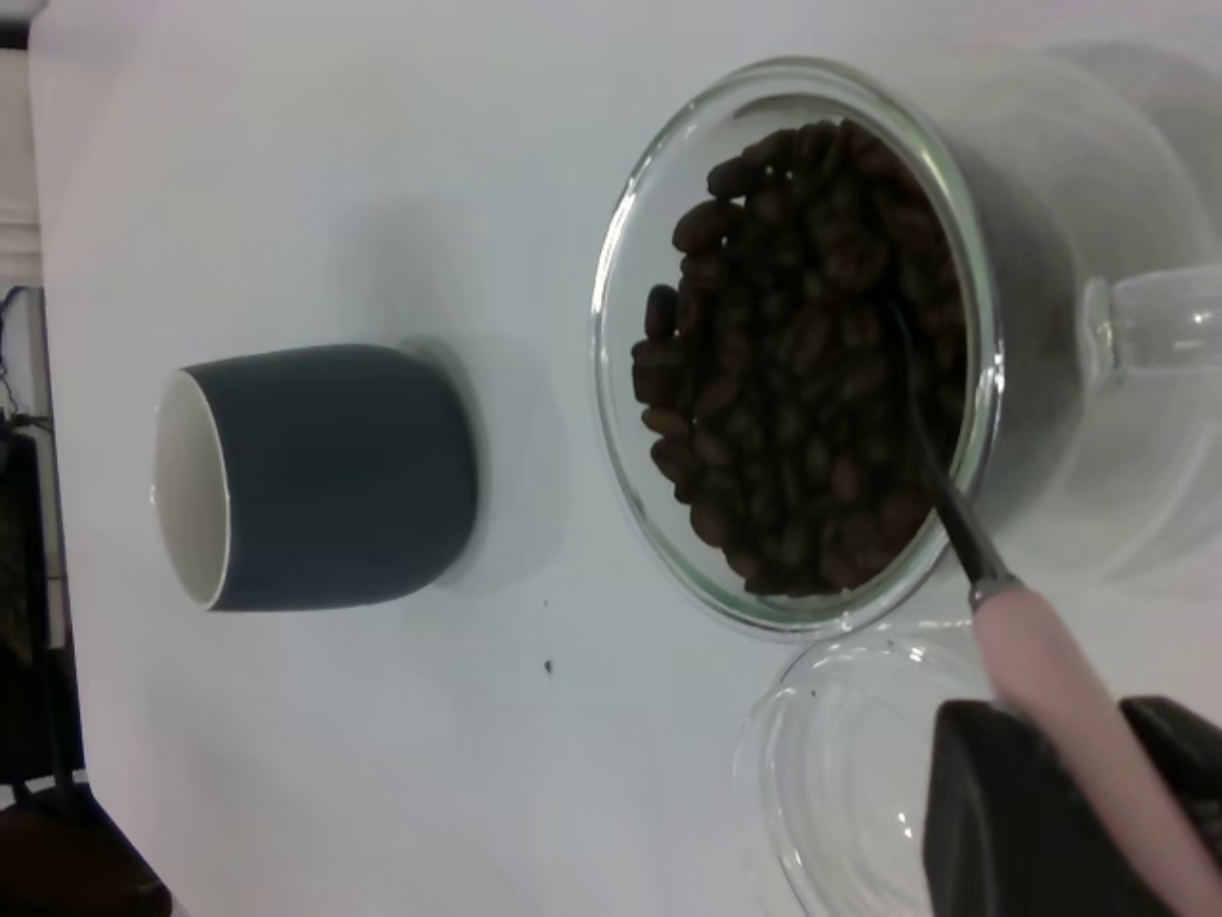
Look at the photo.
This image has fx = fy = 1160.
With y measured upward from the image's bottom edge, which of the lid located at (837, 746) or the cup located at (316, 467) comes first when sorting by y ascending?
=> the lid
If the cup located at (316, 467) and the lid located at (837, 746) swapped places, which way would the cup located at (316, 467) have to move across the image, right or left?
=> right
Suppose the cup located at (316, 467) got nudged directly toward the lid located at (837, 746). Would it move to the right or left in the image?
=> right
